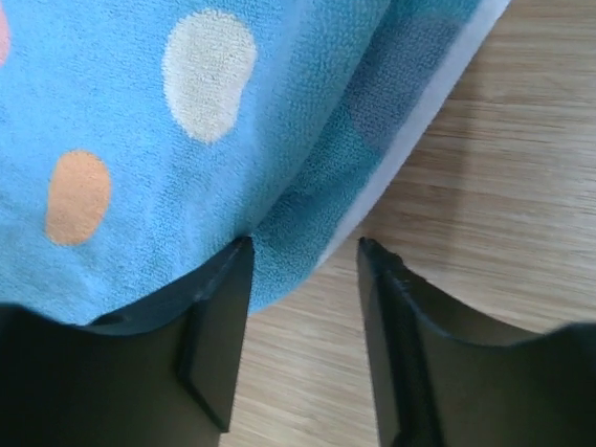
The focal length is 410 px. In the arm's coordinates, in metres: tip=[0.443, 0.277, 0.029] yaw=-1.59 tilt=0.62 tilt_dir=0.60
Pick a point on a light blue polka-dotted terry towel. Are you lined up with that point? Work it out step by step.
Light blue polka-dotted terry towel: pixel (185, 98)
Where the gripper would land if lowered straight down: (303, 244)
Error right in the image ≈ -0.047 m
Error up in the image ≈ 0.050 m
Image right, in the arm's axes = (cos(yaw), sin(yaw)) = (cos(-1.59), sin(-1.59)) = (-0.019, -1.000)
Image up, in the arm's axes = (-sin(yaw), cos(yaw)) = (1.000, -0.019)
Move = error right × image right + error up × image up = -0.047 × (-0.019, -1.000) + 0.050 × (1.000, -0.019) = (0.051, 0.046) m
Target = tip + move = (0.443, 0.277) + (0.051, 0.046) = (0.494, 0.323) m
Length of the move = √(0.051² + 0.046²) = 0.069 m
Lined up (within 0.02 m)? 0.069 ≥ 0.02, so no
